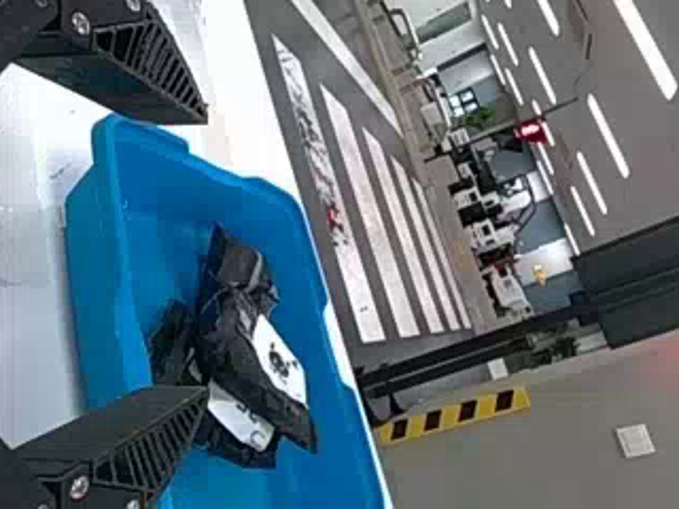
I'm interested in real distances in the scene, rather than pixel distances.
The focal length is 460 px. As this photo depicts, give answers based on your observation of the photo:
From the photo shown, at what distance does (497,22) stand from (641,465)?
7363 mm

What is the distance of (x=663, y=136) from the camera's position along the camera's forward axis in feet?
14.10

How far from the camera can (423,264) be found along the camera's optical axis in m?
4.99

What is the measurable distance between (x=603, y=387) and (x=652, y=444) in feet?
0.97

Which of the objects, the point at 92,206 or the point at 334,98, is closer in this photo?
the point at 92,206

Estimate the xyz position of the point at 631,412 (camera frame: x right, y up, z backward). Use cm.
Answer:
(130.4, -70.9, -195.1)

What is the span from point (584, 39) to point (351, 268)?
14.698 ft

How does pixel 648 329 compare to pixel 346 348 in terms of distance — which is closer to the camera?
pixel 648 329

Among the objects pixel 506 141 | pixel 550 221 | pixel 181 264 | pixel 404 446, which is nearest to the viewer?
pixel 181 264

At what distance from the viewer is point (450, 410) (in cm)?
230.4

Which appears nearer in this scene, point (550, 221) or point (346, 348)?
point (346, 348)

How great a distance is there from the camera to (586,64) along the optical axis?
5616 mm

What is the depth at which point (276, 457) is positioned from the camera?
0.42 m

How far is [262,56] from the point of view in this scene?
2939mm

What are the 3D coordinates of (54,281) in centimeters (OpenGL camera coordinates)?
(-17.9, -1.7, -30.4)

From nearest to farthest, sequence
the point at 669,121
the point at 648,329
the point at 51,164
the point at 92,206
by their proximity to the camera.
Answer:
1. the point at 92,206
2. the point at 51,164
3. the point at 648,329
4. the point at 669,121

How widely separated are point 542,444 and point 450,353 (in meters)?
0.93

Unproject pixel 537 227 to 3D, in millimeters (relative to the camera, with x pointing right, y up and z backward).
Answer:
(4105, 548, -9215)

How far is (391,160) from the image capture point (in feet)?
18.30

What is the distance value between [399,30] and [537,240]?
4892mm

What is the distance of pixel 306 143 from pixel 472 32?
6.09 meters

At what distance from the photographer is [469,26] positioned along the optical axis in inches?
304.81

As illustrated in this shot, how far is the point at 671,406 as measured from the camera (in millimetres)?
1886
